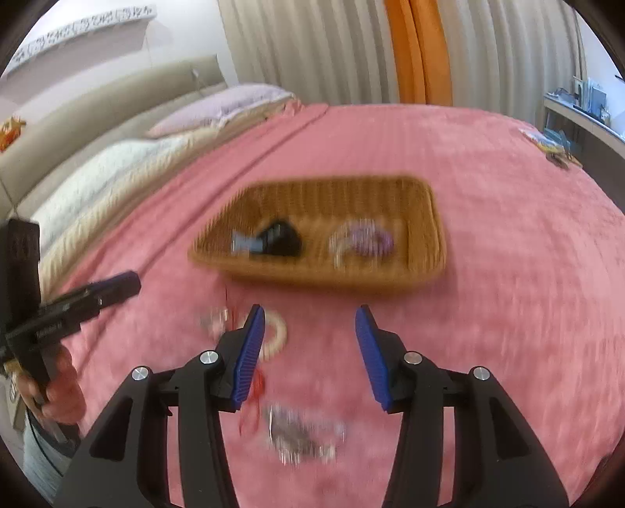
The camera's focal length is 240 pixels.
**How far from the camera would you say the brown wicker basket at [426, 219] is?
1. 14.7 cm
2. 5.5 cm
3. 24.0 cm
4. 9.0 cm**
3

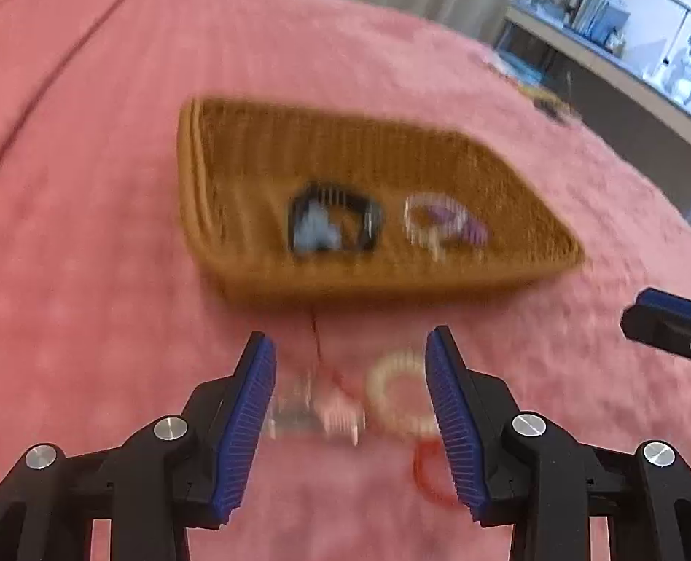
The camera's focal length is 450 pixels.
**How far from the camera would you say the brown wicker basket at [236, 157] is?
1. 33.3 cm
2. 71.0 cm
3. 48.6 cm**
1

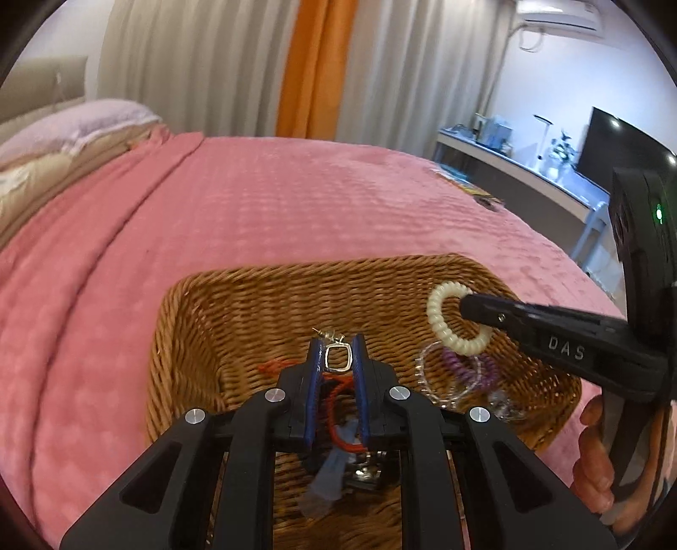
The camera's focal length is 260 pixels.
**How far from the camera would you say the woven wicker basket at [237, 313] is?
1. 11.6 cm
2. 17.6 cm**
2

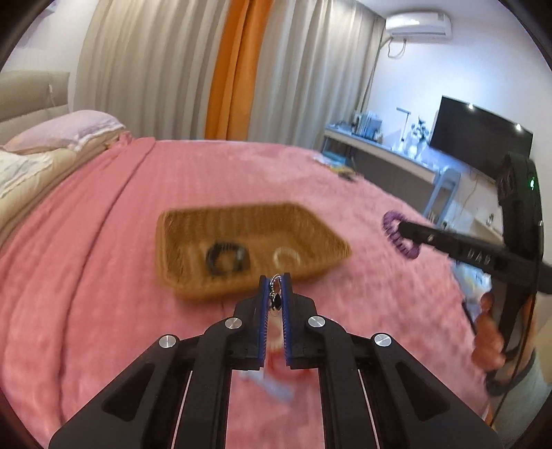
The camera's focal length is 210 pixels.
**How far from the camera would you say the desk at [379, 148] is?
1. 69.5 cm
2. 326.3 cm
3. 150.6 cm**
3

